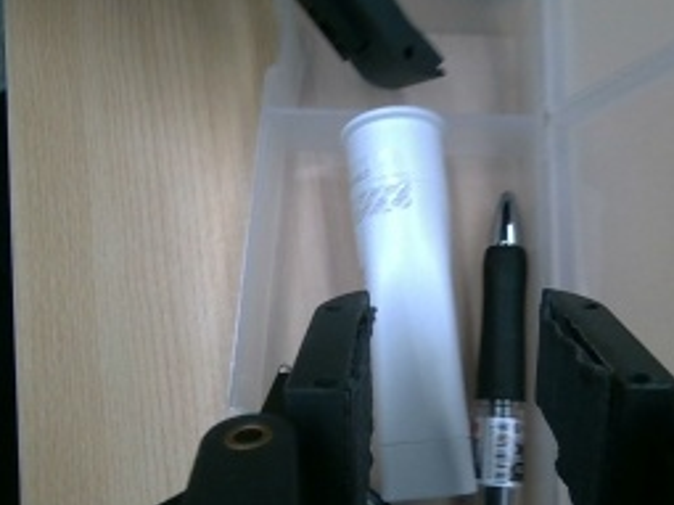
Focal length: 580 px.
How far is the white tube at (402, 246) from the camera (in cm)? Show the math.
Actual size ≈ 8.8 cm
Edge pixels: (390, 109), (426, 499)
Apparent size = √((426 - 390)² + (499 - 109)²) = 392 px
Depth = focal length · actual size / apparent size = 580 · 8.8 / 392 = 13.0 cm
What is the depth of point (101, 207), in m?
0.157
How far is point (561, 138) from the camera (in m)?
0.164
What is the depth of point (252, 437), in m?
0.069
